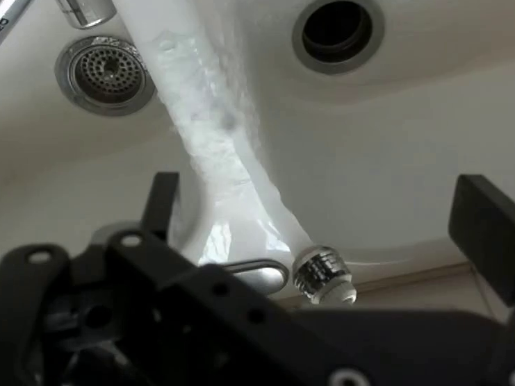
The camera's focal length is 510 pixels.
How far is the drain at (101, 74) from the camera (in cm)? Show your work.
Actual span ≈ 10.8 cm
Opposite edges: (84, 39), (121, 115)
Apparent span = √((121 - 84)² + (115 - 39)²) = 85 px
Distance from the camera = focal length · actual span / apparent span = 510 · 10.8 / 85 = 64.8 cm
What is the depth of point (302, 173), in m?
0.630
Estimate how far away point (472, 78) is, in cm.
65.5
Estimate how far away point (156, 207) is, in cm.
13.3
